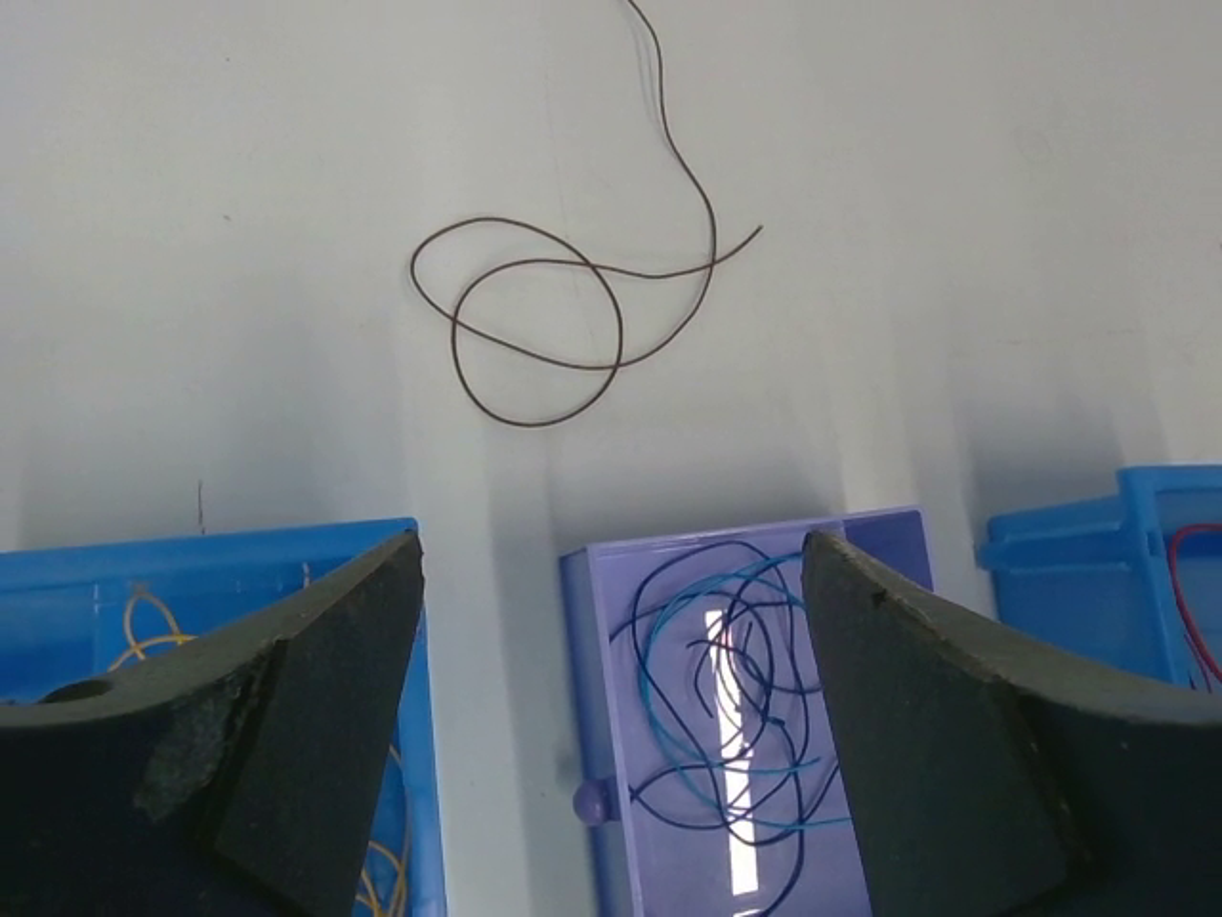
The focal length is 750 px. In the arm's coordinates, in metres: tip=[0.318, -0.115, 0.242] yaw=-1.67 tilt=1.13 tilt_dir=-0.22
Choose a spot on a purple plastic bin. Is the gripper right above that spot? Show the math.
Purple plastic bin: at (659, 870)
Going straight down, the gripper lands at: (499, 605)
Offset right in the picture ≈ 0.081 m
Offset up in the picture ≈ -0.127 m
Picture right, in the arm's axes = (cos(yaw), sin(yaw)) = (cos(-1.67), sin(-1.67)) = (-0.099, -0.995)
Picture up, in the arm's axes = (-sin(yaw), cos(yaw)) = (0.995, -0.099)
Move = offset right × picture right + offset up × picture up = 0.081 × (-0.099, -0.995) + (-0.127) × (0.995, -0.099) = (-0.134, -0.068) m
New position = tip + move = (0.318, -0.115) + (-0.134, -0.068) = (0.184, -0.183) m
Distance to move = √((-0.134)² + (-0.068)²) = 0.150 m
Lined up (within 0.02 m)? 0.150 ≥ 0.02, so no
